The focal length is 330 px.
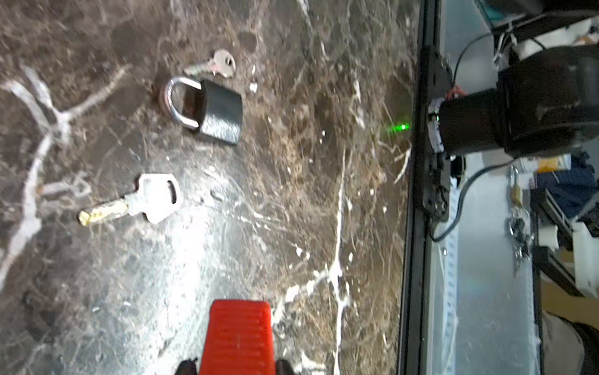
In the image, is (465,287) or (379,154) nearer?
(379,154)

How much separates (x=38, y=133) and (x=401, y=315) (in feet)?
1.12

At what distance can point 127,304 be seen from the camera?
0.490 ft

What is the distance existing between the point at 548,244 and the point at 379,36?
0.65 metres

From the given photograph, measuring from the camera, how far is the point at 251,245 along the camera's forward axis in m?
0.21

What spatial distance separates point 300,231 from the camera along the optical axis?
252 mm

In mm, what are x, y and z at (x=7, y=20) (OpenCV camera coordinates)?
(-125, -67, 120)

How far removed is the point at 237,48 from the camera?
0.721 ft

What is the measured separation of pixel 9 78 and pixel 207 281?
0.441ft

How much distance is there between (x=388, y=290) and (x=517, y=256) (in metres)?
0.44

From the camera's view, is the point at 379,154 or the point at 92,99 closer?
the point at 92,99

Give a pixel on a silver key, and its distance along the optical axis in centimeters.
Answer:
(139, 200), 15.7 centimeters

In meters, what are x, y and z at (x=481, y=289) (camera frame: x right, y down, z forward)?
(0.245, 0.132, 0.523)

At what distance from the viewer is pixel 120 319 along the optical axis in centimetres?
14.6

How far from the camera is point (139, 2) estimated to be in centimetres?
16.8

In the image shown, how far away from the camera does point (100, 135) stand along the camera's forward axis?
0.479 feet

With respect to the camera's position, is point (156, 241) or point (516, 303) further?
point (516, 303)

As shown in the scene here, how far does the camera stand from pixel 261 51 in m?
0.24

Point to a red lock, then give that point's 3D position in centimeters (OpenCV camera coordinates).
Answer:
[236, 352], at (-1.8, 4.2, 8.8)
